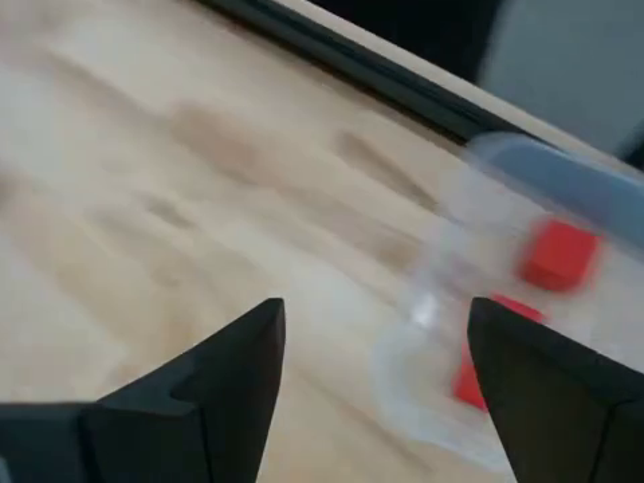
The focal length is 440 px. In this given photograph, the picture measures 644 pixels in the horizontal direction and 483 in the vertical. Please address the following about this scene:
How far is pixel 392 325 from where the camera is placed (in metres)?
0.256

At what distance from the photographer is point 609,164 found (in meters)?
0.262

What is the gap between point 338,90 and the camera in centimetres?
30.9

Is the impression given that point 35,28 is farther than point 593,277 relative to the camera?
Yes

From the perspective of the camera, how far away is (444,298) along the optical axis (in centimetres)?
25.6

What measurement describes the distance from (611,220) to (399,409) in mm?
168

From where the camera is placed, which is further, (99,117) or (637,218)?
(99,117)

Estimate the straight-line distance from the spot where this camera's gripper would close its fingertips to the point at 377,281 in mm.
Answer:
158

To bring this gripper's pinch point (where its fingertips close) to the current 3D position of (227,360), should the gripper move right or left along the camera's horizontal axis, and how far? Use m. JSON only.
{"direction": "left", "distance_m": 0.031}

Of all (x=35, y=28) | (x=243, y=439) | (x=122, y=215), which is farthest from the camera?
(x=35, y=28)

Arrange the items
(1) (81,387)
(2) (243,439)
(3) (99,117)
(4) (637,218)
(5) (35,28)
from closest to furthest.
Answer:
(2) (243,439), (4) (637,218), (1) (81,387), (3) (99,117), (5) (35,28)

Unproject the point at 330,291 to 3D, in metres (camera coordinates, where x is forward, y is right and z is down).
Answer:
(0.267, 0.006, 0.031)

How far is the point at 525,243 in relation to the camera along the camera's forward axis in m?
0.259

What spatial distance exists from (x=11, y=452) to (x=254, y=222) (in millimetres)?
252

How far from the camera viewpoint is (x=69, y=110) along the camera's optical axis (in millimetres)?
334

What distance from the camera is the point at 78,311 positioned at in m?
0.285

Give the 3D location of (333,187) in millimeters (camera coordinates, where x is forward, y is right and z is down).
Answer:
(287, 8, -36)

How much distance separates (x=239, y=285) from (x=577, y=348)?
222mm

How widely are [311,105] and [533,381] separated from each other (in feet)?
0.873

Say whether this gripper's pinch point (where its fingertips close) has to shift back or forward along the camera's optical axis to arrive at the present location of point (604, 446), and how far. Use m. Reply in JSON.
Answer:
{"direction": "back", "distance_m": 0.050}

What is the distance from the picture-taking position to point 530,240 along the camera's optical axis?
0.258m

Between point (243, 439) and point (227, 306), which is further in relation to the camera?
point (227, 306)

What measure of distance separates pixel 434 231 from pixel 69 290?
23.9 centimetres

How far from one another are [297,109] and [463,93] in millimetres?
115

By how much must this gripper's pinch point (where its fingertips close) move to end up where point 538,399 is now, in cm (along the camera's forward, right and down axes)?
(-3.5, 2.3, 0.8)

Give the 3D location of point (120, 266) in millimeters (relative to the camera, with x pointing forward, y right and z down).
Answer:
(290, -132, 16)

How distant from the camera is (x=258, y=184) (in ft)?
0.969
